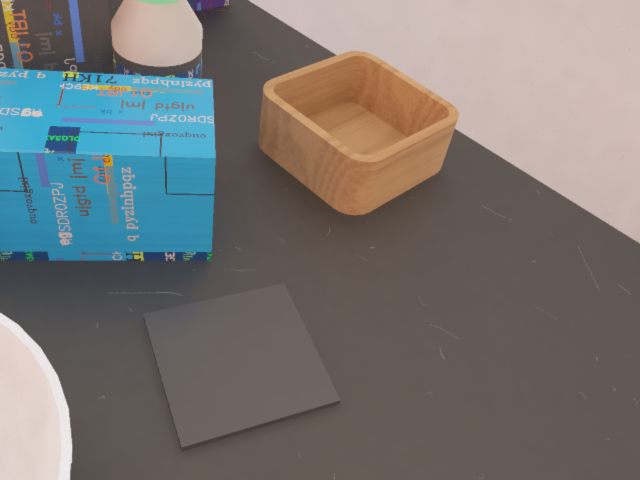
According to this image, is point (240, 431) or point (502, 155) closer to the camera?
point (240, 431)

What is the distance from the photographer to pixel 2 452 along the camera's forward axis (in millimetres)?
249

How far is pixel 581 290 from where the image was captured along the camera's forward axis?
0.380 metres

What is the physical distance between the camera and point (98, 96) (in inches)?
12.79

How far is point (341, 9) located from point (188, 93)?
21.38 inches

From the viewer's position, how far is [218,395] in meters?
0.294

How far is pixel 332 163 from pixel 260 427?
0.161 meters

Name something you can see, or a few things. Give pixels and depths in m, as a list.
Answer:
- tray (362,123): 0.463 m

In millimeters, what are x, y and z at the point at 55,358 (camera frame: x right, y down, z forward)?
(-120, 54, 299)

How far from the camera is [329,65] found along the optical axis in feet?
1.442

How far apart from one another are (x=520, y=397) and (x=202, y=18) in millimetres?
393

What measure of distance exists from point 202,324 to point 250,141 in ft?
0.514

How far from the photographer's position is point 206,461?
27.5cm

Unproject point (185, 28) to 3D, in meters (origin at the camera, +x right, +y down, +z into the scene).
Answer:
(-0.074, -0.116, 0.362)

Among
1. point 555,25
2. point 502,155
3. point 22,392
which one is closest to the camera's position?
point 22,392

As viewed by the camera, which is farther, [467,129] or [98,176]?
[467,129]

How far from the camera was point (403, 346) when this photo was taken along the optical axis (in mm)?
332

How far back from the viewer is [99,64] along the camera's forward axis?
0.378 meters
